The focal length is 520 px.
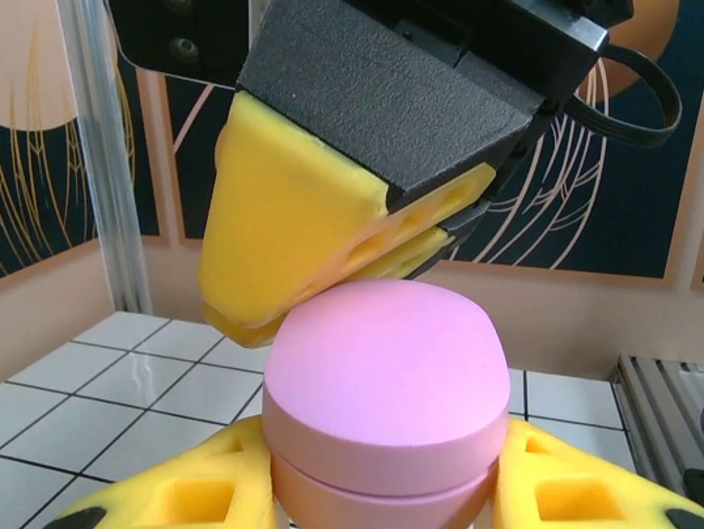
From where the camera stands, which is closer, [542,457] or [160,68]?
[542,457]

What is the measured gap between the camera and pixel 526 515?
6.0cm

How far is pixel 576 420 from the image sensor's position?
54.2 cm

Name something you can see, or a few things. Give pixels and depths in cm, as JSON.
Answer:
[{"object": "closed pink charging case", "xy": [384, 381], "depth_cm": 7.5}]

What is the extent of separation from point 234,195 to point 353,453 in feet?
0.163

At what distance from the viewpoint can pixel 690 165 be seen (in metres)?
0.569

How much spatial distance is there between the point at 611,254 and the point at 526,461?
63.1 centimetres

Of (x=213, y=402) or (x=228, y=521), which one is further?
(x=213, y=402)

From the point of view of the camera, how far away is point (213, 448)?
7.6 centimetres

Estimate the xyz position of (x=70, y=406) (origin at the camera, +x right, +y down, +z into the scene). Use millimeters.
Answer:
(-310, 156, 574)

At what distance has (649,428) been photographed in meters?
0.528

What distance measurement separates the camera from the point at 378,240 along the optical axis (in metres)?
0.103

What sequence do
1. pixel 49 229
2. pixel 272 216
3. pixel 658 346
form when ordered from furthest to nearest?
1. pixel 49 229
2. pixel 658 346
3. pixel 272 216

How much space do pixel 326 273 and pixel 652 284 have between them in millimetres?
651

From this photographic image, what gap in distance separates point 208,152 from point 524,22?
2.216 feet

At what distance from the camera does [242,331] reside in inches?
4.39

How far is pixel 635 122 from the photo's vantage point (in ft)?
1.865

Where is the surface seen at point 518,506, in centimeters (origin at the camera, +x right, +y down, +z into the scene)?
(2.0, 2.9, 6.2)
